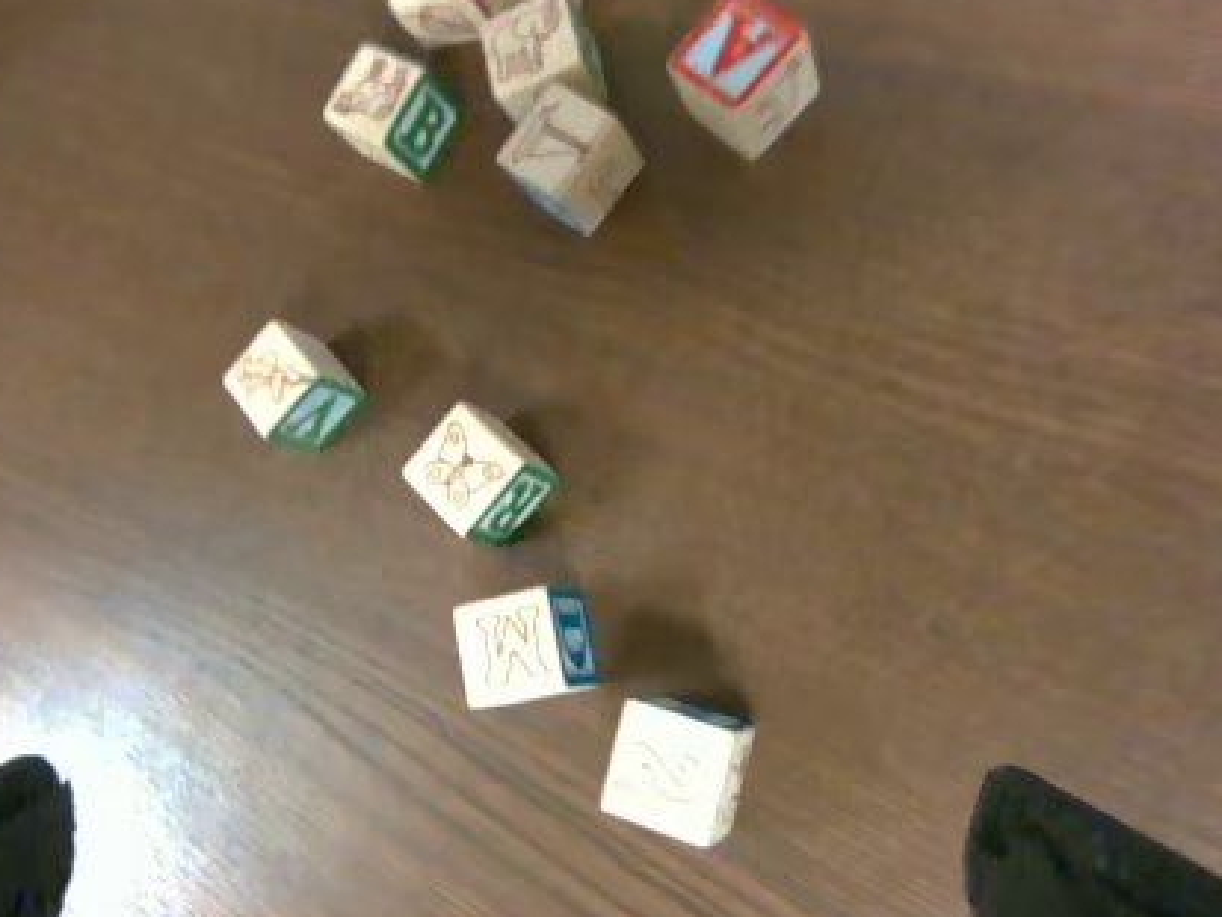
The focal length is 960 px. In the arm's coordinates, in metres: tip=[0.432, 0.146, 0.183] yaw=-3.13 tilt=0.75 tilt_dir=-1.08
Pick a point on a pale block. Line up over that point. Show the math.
Pale block: at (679, 758)
Where the gripper would land: (789, 724)
Offset right in the image ≈ -0.024 m
Offset up in the image ≈ -0.008 m
Image right, in the arm's axes = (cos(yaw), sin(yaw)) = (cos(-3.13), sin(-3.13)) = (-1.000, -0.012)
Image up, in the arm's axes = (-sin(yaw), cos(yaw)) = (0.012, -1.000)
Move = offset right × image right + offset up × image up = -0.024 × (-1.000, -0.012) + (-0.008) × (0.012, -1.000) = (0.024, 0.008) m
Target = tip + move = (0.432, 0.146) + (0.024, 0.008) = (0.456, 0.154) m
Distance to move = √(0.024² + 0.008²) = 0.025 m
Lined up before moving (within 0.02 m)? 0.025 ≥ 0.02, so no
